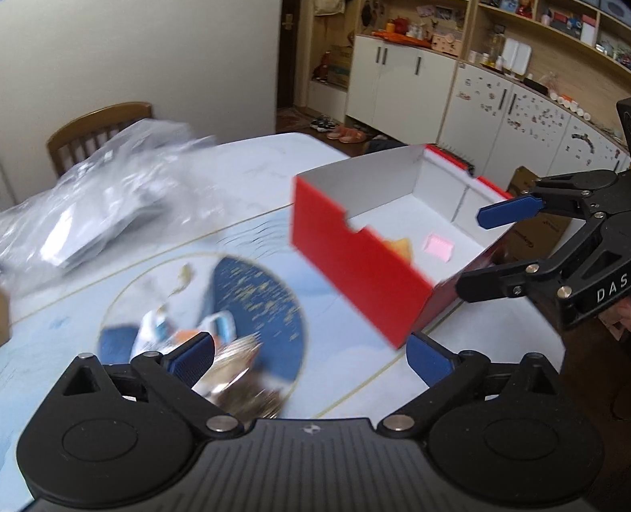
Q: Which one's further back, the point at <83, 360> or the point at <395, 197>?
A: the point at <395, 197>
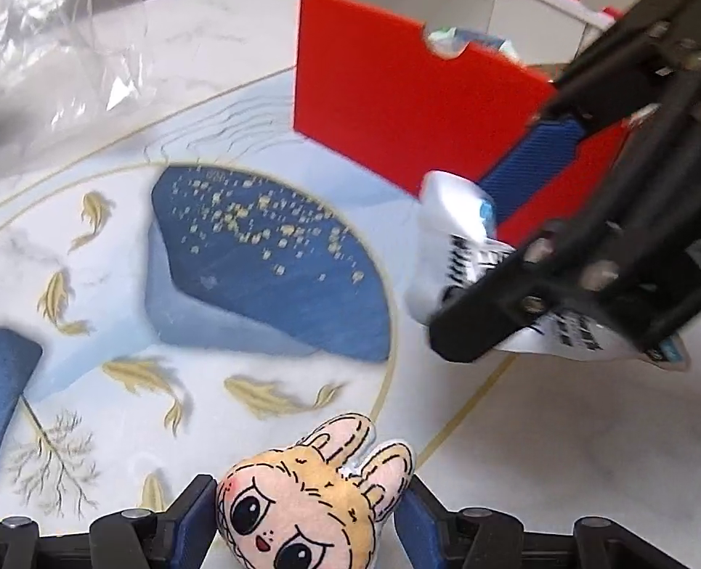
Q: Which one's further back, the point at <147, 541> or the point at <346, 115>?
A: the point at <346, 115>
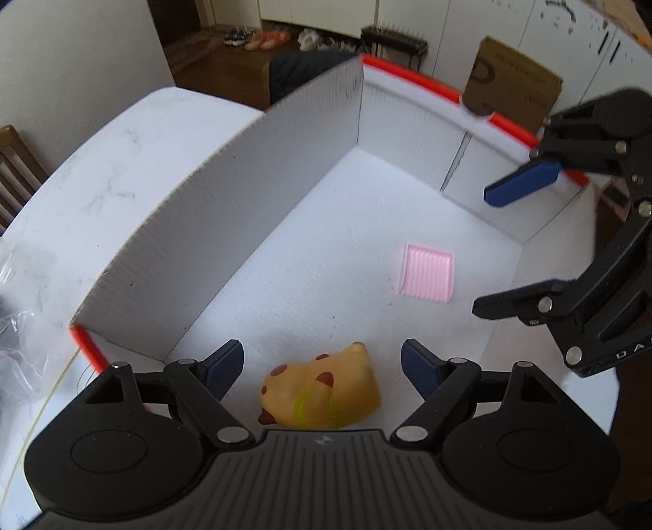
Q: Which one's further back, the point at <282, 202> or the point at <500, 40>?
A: the point at <500, 40>
